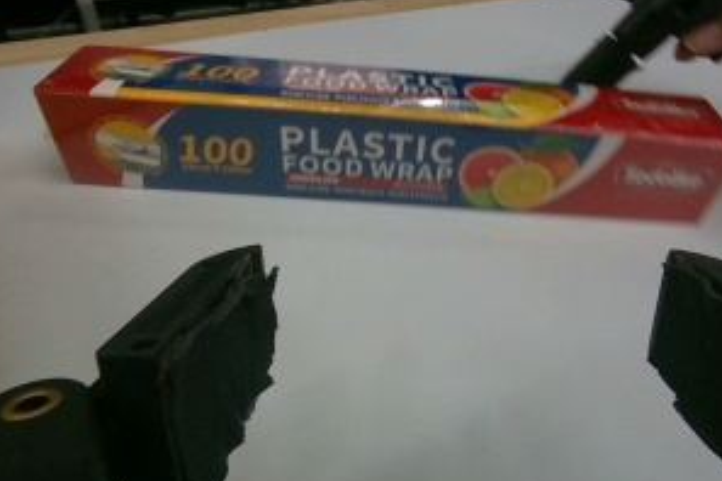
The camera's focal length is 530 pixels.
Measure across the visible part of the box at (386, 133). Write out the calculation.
True span ~ 7.1 cm
Opposite edges: (381, 202), (391, 68)
Span in the image = sqrt((391 - 381)**2 + (202 - 68)**2) = 134 px
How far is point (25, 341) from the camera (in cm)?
20.2
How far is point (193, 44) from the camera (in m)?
0.41
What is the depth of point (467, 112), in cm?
25.7
